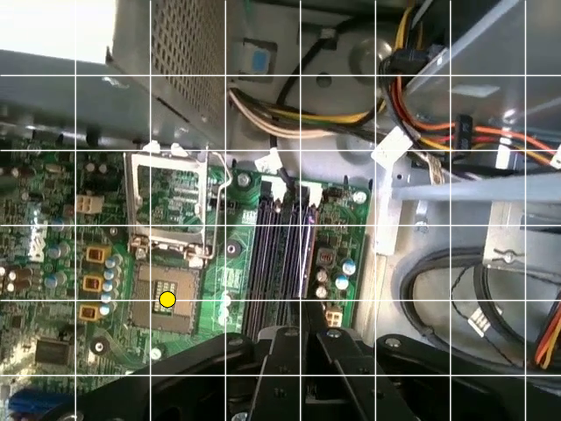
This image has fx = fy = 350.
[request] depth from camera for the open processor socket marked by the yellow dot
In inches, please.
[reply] 8.6
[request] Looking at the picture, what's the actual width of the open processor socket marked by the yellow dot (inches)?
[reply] 1.6
